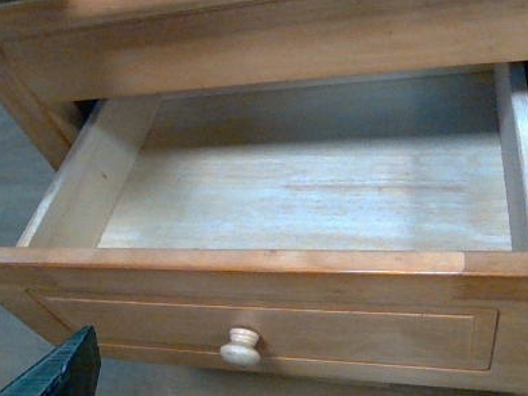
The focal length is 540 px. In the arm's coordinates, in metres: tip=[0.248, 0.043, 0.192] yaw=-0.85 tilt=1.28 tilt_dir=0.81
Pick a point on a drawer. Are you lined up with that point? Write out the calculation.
Drawer: at (305, 182)
Going straight down, the gripper lands: below the image
Error right in the image ≈ -0.038 m
Error up in the image ≈ 0.285 m
Image right, in the arm's axes = (cos(yaw), sin(yaw)) = (cos(-0.85), sin(-0.85)) = (0.660, -0.751)
Image up, in the arm's axes = (-sin(yaw), cos(yaw)) = (0.751, 0.660)
Move = error right × image right + error up × image up = -0.038 × (0.660, -0.751) + 0.285 × (0.751, 0.660) = (0.189, 0.217) m
New position = tip + move = (0.248, 0.043) + (0.189, 0.217) = (0.437, 0.260) m
Distance to move = √(0.189² + 0.217²) = 0.288 m
Lined up (within 0.02 m)? 0.288 ≥ 0.02, so no
